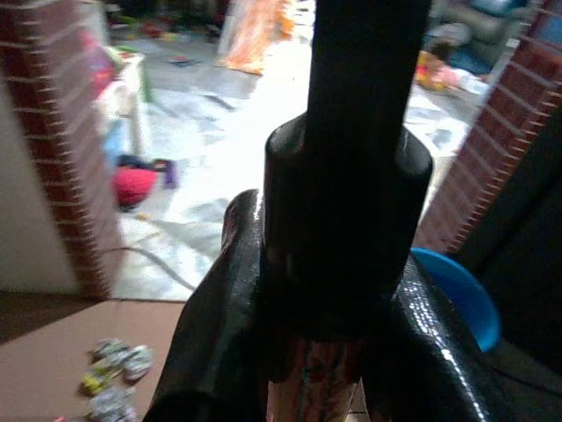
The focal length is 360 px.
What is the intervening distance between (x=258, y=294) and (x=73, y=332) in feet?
3.144

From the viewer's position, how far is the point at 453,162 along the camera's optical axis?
946mm

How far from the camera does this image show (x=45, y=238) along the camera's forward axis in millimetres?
779

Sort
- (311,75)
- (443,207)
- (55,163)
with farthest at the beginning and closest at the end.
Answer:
(443,207) > (55,163) > (311,75)

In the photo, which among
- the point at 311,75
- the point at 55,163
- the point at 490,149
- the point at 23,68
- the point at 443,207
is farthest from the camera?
the point at 443,207

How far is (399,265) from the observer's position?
0.058m

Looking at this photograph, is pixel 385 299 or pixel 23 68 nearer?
pixel 385 299

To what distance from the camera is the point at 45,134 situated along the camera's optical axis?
0.603 m

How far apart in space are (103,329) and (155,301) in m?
0.134

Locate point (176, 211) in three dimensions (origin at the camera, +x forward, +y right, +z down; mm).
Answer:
(1203, -363, 3)

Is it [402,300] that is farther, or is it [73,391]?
[73,391]

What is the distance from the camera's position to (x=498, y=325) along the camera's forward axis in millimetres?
751

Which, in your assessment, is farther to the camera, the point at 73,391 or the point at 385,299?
the point at 73,391

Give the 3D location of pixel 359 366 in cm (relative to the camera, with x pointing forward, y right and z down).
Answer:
(7.0, 1.5, 3.1)

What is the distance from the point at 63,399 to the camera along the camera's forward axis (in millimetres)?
734

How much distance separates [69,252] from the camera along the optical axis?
2.652 ft

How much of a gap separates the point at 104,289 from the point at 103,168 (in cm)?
30.4

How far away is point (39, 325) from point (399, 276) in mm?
1015

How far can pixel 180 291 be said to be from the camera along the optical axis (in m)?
0.968

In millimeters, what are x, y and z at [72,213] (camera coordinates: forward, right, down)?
(729, -432, 5)

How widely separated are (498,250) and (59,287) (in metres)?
1.106

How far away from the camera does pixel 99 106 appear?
886 mm

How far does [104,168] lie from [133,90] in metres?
0.407
